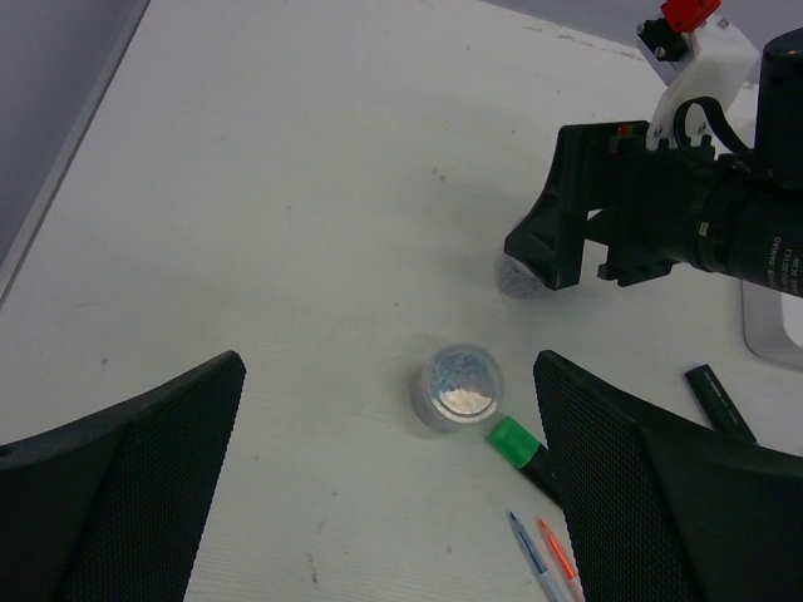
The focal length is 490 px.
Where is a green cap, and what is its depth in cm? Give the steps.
Pixel: (508, 438)
Endpoints: (496, 427), (531, 458)
Size in the image = √((531 - 496)² + (458 - 427)²) = 47 px
Actual size ≈ 3.4 cm
Distance = focal length · actual size / size in the image = 490 · 3.4 / 47 = 35.4 cm
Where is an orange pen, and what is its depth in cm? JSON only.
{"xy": [553, 544], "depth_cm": 36.3}
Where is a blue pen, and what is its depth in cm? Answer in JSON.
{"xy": [545, 577], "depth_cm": 35.5}
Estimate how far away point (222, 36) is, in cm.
46.2
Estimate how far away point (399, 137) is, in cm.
46.1
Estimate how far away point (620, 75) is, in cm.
53.9
